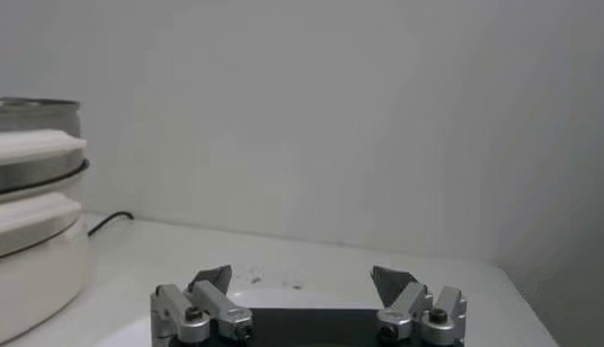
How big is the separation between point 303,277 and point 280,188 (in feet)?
0.534

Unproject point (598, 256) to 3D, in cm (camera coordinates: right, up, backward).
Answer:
(42.2, -11.8, -53.6)

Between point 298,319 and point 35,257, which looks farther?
point 35,257

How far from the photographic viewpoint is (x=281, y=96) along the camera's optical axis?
1.862 feet

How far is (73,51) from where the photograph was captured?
637 mm

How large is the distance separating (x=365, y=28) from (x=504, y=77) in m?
0.195

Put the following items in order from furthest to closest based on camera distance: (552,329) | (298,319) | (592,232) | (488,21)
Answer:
(552,329) > (592,232) > (488,21) > (298,319)

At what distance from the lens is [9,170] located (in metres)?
0.303

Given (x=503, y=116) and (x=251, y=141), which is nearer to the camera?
(x=503, y=116)

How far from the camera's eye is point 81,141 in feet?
1.104

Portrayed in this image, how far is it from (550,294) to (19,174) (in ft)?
2.282

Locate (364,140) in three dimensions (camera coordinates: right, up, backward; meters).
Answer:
(0.093, 0.049, -0.559)

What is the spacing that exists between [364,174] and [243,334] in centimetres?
45.2

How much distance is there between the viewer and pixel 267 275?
0.499m

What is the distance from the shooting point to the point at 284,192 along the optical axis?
0.605 metres

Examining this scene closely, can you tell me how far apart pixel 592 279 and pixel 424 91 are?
36.8cm

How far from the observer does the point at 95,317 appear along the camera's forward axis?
1.254ft

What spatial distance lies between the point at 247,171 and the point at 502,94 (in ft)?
1.269

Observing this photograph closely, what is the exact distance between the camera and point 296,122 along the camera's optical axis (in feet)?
1.877

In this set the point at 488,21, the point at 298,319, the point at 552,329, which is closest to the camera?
the point at 298,319

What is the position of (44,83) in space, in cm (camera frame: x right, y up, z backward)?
(-47.9, 16.7, -66.6)

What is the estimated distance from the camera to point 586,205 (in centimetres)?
52.3

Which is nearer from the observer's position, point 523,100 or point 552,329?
point 523,100
